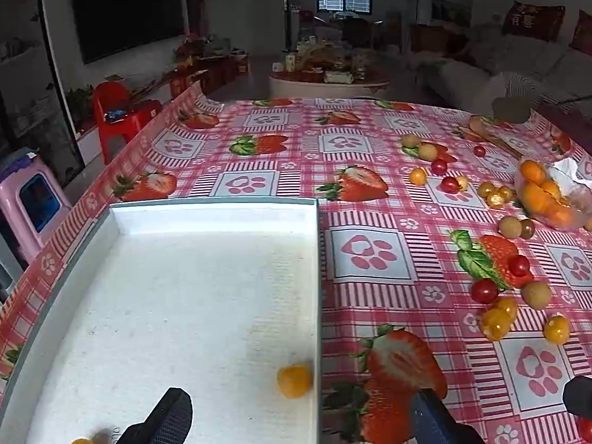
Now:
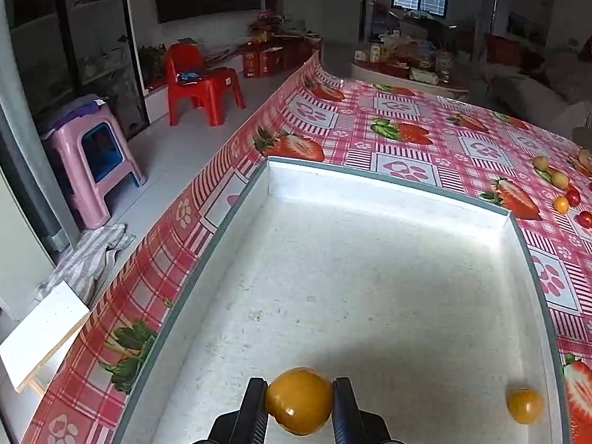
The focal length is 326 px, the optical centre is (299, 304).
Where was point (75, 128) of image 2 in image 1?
[12, 183]
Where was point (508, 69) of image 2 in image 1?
[434, 55]
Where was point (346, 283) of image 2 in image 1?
[156, 296]
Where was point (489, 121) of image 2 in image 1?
[367, 111]
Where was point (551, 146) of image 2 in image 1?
[438, 121]
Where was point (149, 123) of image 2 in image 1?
[85, 165]
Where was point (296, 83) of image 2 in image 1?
[166, 121]
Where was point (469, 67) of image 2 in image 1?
[398, 60]
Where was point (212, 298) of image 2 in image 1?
[68, 322]
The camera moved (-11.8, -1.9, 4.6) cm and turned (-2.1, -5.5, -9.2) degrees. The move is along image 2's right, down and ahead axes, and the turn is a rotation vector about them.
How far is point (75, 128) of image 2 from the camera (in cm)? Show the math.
In image 1: (12, 183)
Lens distortion: too large to triangulate
Depth by eye ≈ 84.8 cm
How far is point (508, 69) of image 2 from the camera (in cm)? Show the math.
In image 1: (434, 55)
Lens distortion: too large to triangulate
Depth by eye ≈ 203.7 cm
